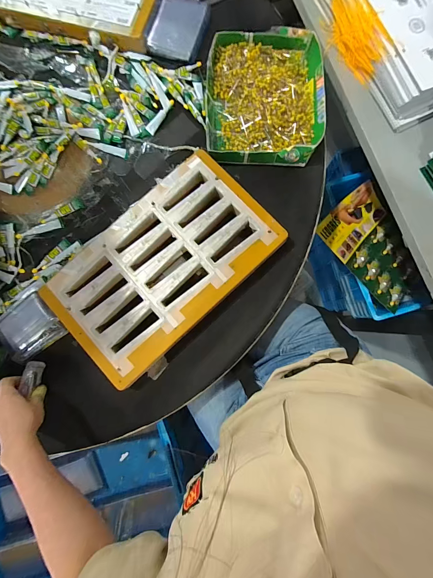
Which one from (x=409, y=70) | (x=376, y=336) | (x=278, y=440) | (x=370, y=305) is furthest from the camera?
(x=376, y=336)

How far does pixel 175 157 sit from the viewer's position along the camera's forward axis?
54.4cm

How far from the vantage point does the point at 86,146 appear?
0.545m

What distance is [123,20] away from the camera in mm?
556

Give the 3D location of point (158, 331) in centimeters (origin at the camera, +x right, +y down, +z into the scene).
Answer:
(-9.7, 7.1, 46.3)

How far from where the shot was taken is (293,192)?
520mm

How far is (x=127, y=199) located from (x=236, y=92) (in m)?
0.303

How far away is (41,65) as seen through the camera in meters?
0.602

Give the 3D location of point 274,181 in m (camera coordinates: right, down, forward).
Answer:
(0.108, -0.201, 0.520)

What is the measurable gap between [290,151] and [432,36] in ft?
1.000

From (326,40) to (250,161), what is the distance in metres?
0.305

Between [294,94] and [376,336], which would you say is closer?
[294,94]

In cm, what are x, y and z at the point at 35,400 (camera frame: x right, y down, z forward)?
(-28.5, 17.6, 43.7)

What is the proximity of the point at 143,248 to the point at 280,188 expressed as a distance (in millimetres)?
275

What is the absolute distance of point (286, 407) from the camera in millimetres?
257

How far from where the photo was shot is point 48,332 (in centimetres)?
50.6

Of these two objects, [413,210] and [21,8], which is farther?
[21,8]

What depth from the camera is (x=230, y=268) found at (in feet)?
1.550

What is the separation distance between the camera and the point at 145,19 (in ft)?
1.845

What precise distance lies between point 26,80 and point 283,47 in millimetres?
538

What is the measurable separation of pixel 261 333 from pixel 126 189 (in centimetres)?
38.1

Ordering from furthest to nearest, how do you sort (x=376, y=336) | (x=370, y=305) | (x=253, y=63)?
1. (x=376, y=336)
2. (x=370, y=305)
3. (x=253, y=63)

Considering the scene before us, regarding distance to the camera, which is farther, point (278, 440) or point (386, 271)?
point (386, 271)
